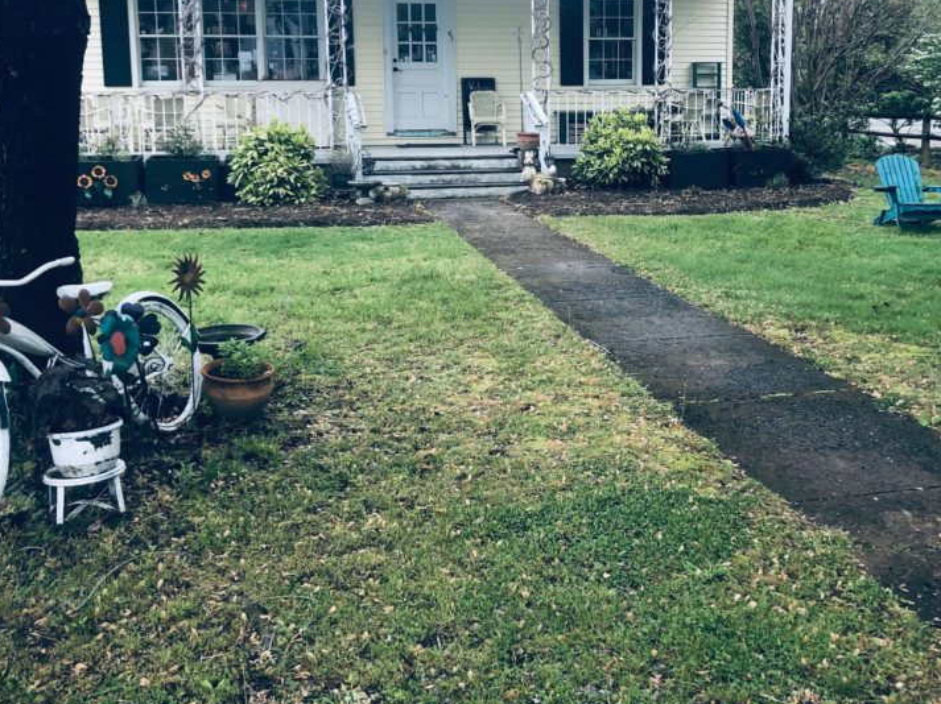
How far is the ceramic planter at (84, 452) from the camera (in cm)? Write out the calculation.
Endpoints: (51, 458), (120, 445)
True size ~ 28.5 cm
Apparent size = sqrt((120 - 51)**2 + (458 - 445)**2) = 70 px
Focal length ~ 1000 px
Distance from the camera = focal length * true size / apparent size = 1000 * 28.5 / 70 = 407.1 cm
